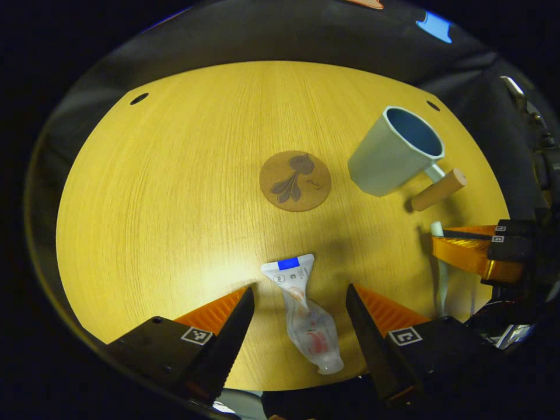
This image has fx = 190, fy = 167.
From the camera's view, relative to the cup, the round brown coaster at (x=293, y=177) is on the left.
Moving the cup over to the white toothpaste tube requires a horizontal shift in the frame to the left.
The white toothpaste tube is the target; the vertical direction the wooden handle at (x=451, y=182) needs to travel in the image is down.
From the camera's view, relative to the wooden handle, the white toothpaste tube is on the left.
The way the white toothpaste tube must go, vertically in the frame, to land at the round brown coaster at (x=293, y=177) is up.
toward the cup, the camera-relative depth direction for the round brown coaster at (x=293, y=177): closer
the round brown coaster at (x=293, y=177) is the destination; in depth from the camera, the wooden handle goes farther
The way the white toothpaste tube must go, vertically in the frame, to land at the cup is up.
